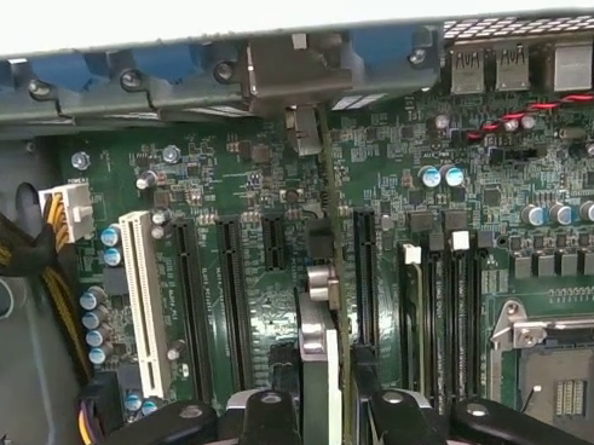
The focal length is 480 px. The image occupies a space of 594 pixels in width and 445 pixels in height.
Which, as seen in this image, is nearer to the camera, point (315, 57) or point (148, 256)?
point (315, 57)

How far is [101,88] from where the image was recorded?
102 millimetres

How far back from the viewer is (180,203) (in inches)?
8.52

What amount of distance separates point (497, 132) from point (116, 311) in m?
0.19

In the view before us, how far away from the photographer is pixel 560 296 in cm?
21.9

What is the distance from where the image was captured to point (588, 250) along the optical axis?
0.21 meters

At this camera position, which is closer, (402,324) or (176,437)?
(176,437)

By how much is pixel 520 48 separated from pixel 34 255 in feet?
0.64

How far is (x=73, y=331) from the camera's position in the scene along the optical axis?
0.726 feet

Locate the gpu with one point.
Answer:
(321, 402)

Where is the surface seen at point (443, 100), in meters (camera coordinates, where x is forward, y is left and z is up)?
(0.203, -0.063, 0.052)

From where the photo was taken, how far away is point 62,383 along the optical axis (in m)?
0.22

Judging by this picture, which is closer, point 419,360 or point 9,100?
point 9,100

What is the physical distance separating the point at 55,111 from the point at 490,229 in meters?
0.18

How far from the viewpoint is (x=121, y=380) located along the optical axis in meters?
0.23

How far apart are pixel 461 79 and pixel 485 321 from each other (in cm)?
11.1

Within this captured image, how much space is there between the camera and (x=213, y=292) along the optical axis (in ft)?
0.73

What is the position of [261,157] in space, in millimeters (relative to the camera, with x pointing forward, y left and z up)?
(210, 15, 29)
